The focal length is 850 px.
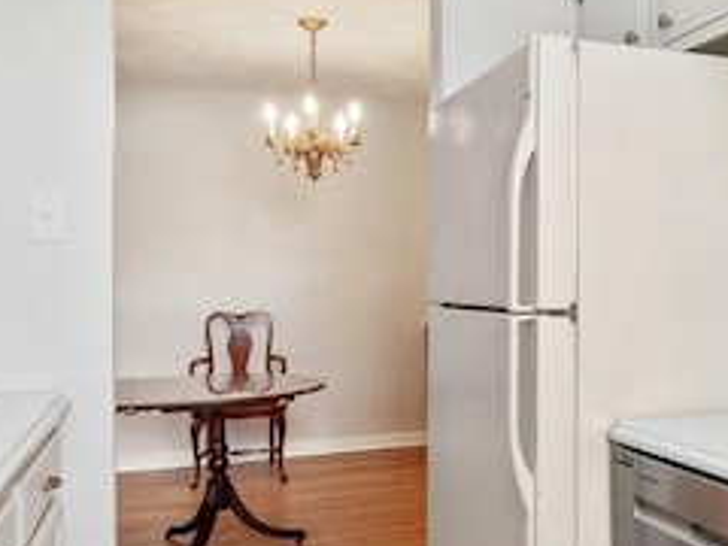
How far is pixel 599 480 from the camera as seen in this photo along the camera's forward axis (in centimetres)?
163

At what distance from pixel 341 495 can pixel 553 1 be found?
293 centimetres

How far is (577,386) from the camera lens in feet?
5.29

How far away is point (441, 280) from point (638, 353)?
2.13ft

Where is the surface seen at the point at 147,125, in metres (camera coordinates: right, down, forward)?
(-1.30, -0.90, 5.47)

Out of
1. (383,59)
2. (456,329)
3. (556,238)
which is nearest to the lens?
(556,238)

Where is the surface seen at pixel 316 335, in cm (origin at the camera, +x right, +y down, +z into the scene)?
(-28, 42, 568)

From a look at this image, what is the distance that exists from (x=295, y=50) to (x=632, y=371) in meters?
3.38

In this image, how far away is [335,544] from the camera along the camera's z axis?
373 centimetres

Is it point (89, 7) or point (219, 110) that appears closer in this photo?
point (89, 7)

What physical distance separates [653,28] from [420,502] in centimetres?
293

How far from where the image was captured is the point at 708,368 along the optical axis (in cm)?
167

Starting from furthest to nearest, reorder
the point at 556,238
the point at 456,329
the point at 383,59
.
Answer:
the point at 383,59
the point at 456,329
the point at 556,238

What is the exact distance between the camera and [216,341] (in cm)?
547

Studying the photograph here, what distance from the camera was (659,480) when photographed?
4.80 ft

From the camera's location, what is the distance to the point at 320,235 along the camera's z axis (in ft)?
18.7

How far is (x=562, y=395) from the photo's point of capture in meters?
1.61

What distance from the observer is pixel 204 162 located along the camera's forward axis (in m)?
5.53

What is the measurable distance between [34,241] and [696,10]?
1.69 m

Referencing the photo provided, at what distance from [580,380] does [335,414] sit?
13.7ft

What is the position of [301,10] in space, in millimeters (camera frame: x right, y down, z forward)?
(-256, -1184, 3931)

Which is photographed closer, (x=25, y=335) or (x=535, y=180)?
(x=535, y=180)

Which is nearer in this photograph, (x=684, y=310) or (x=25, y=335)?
(x=684, y=310)
